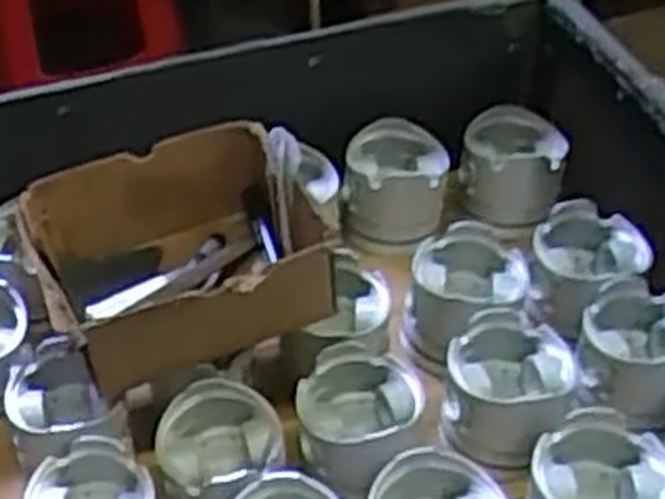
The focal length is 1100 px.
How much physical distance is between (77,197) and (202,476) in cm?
25.3

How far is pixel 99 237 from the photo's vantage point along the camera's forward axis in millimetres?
903

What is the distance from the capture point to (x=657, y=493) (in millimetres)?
764

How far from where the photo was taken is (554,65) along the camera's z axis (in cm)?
103.7

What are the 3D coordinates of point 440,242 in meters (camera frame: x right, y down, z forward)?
(0.090, -0.006, 0.951)

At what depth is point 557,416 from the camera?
0.803 metres

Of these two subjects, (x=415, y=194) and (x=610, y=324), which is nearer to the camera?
(x=610, y=324)

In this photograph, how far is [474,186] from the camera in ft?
3.463

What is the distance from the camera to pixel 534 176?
104.5 centimetres

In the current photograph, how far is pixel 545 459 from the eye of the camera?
0.779 m

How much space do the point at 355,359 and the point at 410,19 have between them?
359 millimetres

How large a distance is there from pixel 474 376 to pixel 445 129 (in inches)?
12.36

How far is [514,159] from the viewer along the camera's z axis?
1.034 meters

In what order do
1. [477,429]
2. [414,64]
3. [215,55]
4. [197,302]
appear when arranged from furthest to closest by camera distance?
[414,64], [215,55], [477,429], [197,302]

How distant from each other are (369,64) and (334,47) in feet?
0.136

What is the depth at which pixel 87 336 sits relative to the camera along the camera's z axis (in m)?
0.743

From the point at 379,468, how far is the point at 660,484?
0.184 meters

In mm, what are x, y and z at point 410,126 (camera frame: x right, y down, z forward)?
(73, -117, 1066)

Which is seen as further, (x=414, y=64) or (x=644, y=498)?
(x=414, y=64)

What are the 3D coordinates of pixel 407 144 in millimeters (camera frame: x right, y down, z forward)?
(70, -100, 1070)

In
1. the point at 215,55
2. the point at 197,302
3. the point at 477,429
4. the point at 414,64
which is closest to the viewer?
the point at 197,302

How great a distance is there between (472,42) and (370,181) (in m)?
0.173

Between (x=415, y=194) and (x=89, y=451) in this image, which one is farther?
(x=415, y=194)
